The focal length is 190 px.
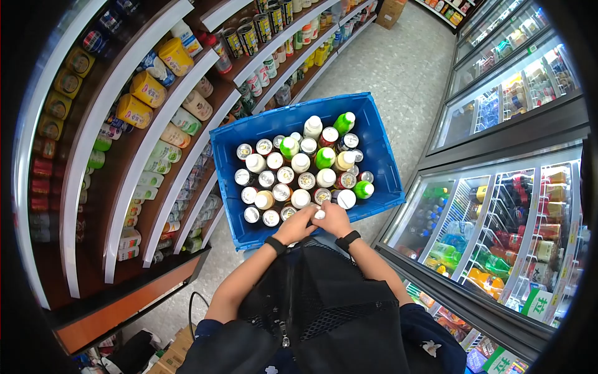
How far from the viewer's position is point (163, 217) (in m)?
0.599

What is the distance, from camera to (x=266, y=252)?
0.411 metres

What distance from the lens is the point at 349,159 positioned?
60.4 centimetres

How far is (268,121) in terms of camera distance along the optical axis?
71.9cm

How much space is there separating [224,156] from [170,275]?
32.70 inches

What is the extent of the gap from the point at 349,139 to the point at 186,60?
58.0 centimetres

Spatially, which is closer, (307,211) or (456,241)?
(307,211)

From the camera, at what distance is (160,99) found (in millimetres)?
353

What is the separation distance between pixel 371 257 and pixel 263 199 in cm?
35.5

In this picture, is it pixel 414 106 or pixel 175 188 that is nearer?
pixel 175 188

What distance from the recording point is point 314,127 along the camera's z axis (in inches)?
24.99

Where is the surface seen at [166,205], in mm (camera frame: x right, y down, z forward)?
(-527, 87, 601)

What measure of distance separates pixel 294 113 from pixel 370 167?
1.237 feet

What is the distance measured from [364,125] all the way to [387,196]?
299 mm

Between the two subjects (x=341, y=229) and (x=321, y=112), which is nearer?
(x=341, y=229)

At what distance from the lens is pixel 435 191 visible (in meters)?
1.011

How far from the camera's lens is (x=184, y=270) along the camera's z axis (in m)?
0.971

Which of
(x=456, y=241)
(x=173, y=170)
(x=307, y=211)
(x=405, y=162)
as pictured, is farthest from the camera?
(x=405, y=162)

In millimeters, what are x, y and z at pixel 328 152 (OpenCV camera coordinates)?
(77, -94, 589)

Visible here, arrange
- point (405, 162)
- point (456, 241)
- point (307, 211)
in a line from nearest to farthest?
point (307, 211), point (456, 241), point (405, 162)

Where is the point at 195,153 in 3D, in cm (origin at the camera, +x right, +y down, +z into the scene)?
(-39.8, -10.8, 62.7)

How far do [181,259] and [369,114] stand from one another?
122.7cm

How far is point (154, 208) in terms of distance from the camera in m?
0.585
